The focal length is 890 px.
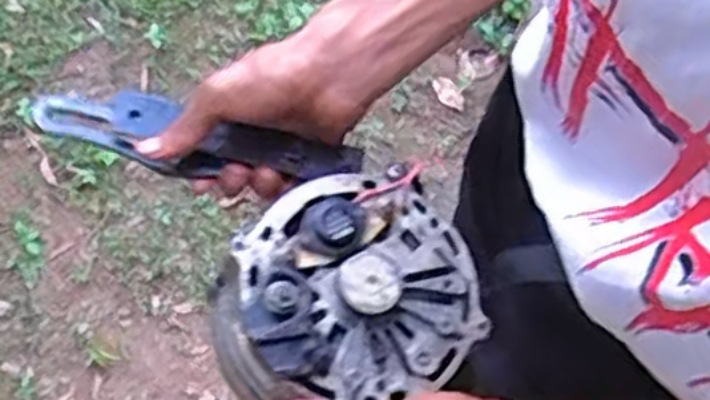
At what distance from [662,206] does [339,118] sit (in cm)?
24.5

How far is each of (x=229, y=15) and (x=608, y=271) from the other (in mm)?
1327

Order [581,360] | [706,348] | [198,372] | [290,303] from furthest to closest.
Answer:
[198,372]
[581,360]
[290,303]
[706,348]

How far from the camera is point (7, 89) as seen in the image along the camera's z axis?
1553 mm

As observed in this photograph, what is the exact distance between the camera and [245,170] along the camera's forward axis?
1.759 feet

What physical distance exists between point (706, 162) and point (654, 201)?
4.3 centimetres

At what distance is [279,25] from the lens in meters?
1.562

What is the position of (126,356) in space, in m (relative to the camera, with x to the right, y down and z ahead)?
(-0.367, 0.253, 1.437)

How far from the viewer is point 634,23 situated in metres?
0.267

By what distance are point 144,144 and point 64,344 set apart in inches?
40.49

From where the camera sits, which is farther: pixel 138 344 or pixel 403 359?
pixel 138 344

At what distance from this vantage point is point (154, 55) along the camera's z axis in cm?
154.6

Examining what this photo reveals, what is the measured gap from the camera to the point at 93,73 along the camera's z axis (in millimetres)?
1561

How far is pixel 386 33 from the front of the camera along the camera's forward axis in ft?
1.640

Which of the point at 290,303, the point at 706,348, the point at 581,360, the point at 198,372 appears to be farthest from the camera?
the point at 198,372

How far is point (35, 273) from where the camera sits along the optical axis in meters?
1.475

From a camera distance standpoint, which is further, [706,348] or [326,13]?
[326,13]

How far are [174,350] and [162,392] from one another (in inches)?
2.71

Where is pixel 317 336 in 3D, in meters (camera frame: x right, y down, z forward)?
(-0.020, 0.072, 0.465)

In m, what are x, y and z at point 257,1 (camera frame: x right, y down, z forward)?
(-0.173, -0.350, 1.567)

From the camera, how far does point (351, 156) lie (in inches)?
21.82

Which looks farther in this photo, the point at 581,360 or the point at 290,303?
the point at 581,360

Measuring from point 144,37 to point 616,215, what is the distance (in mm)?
1337
